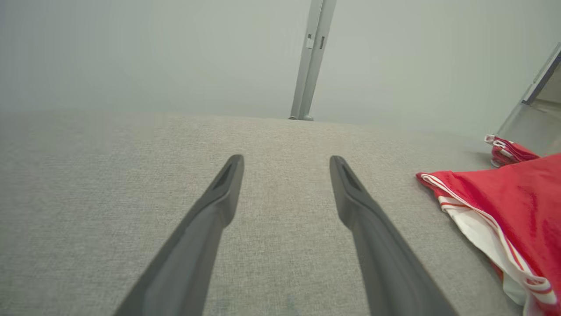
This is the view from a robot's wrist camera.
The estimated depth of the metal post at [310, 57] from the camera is 0.669 m.
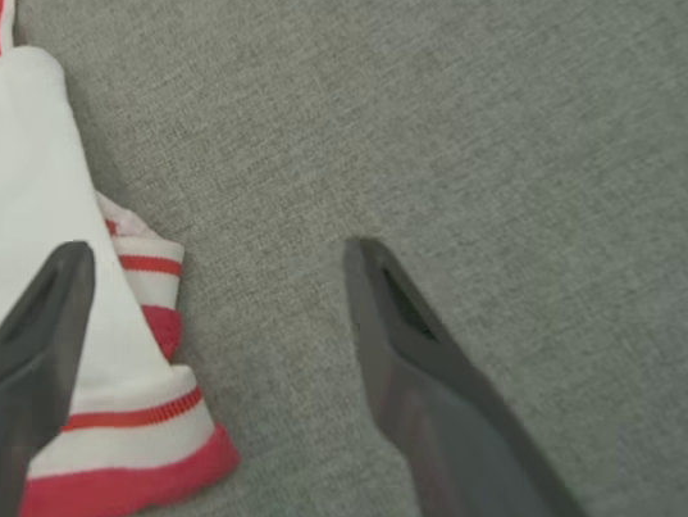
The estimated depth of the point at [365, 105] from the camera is 0.154 m.
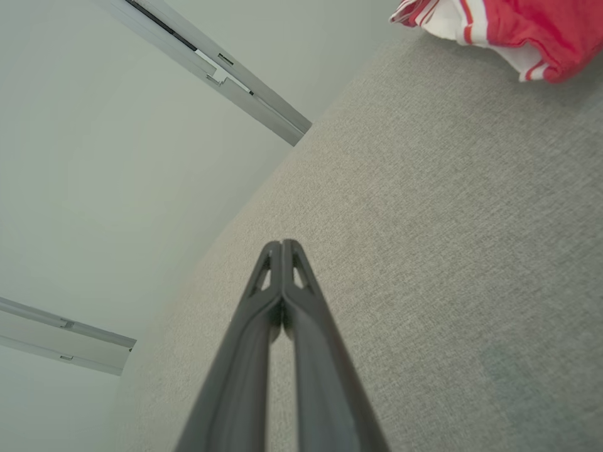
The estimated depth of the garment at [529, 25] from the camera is 0.157 m.
